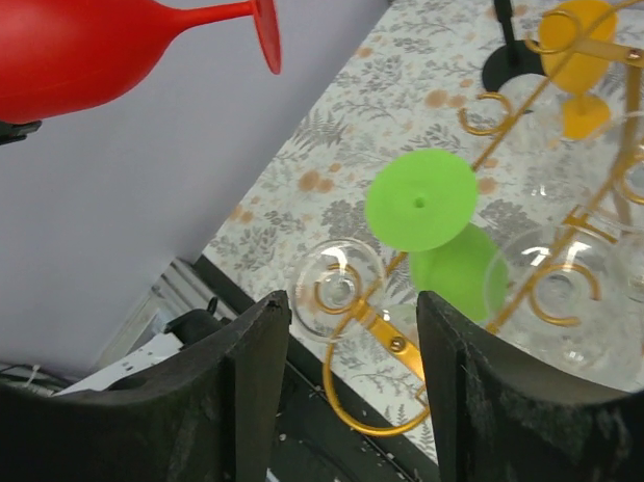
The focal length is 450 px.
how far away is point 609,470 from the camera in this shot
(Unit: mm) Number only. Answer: 41
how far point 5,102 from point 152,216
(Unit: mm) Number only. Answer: 597
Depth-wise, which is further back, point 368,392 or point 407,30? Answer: point 407,30
